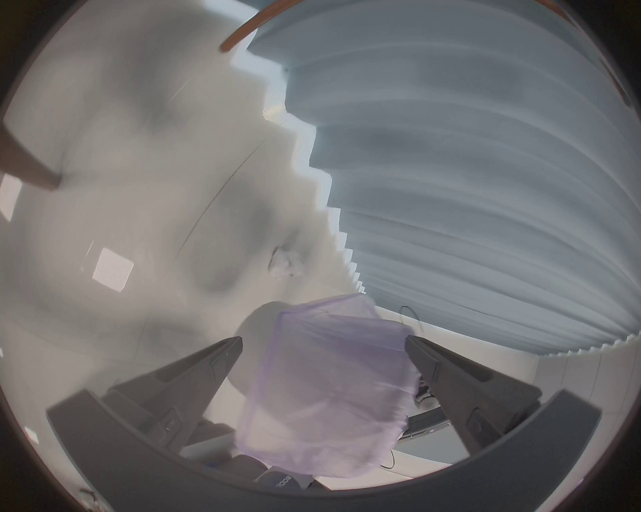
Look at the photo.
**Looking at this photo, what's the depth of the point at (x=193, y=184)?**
roughly 30.6 cm

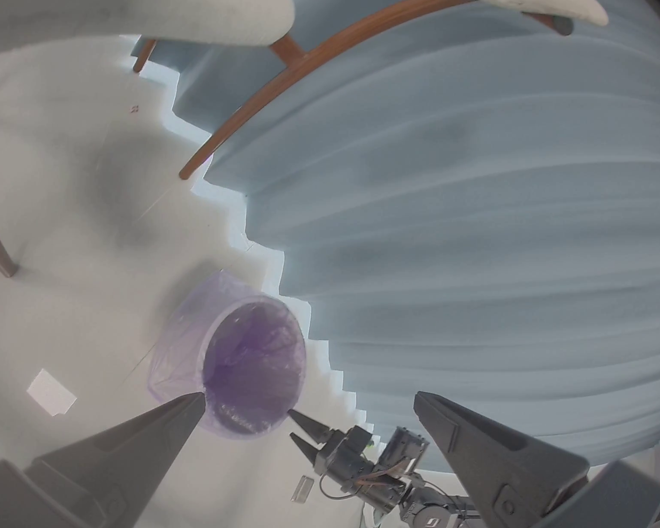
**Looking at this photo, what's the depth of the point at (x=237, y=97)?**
roughly 43.1 cm

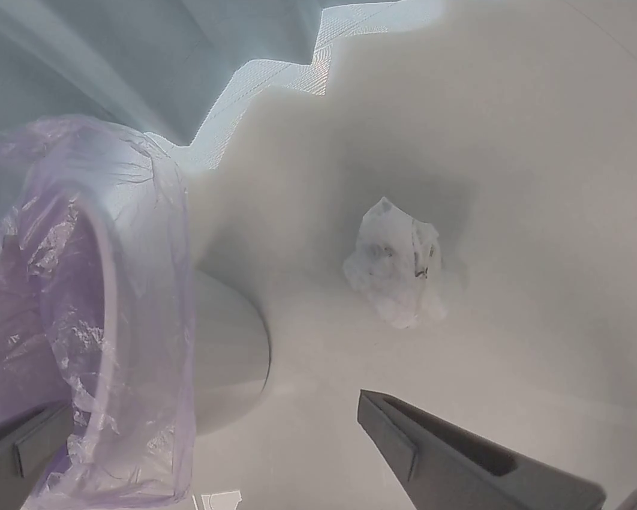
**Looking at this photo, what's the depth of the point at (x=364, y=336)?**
roughly 32.8 cm

